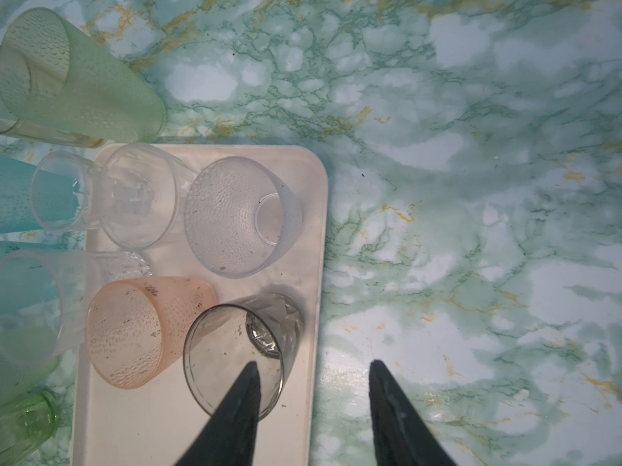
The pale green tumbler located at column 68, row 88 is positioned to the gripper's left.
The tray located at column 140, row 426 sits 30.3 centimeters from the gripper's fingertips.
Viewed through the wrist-mounted camera, the pale green tumbler located at column 68, row 88 is displaced vertically from the gripper's boresight by 8.6 centimeters up.
The approach depth from the fingertips to the pale green tumbler located at column 68, row 88 is about 15.2 centimeters.
